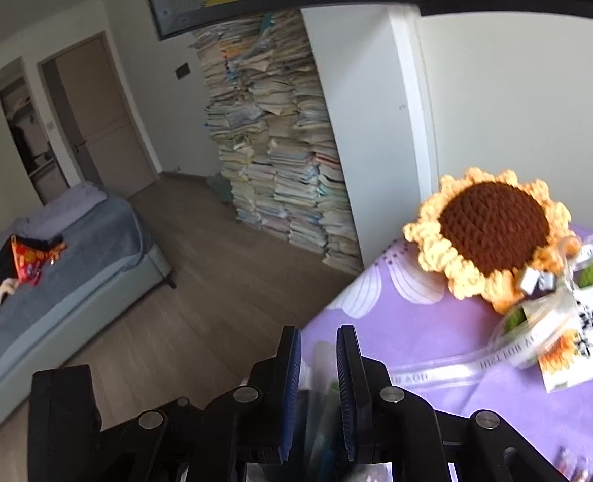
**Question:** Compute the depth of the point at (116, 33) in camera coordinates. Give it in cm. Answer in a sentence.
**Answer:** Measured from the camera, the point at (116, 33) is 250.7 centimetres away.

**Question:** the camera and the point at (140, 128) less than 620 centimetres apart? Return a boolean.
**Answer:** True

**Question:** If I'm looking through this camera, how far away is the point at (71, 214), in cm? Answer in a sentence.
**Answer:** In camera coordinates, the point at (71, 214) has a depth of 151.2 centimetres.

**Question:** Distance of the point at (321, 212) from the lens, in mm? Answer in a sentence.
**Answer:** The camera sees the point at (321, 212) at a depth of 1160 millimetres.

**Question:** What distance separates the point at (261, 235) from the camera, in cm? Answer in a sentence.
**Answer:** From the viewpoint of this photo, the point at (261, 235) is 159.8 centimetres away.

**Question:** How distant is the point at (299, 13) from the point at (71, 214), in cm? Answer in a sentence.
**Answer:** The point at (71, 214) and the point at (299, 13) are 163.4 centimetres apart.

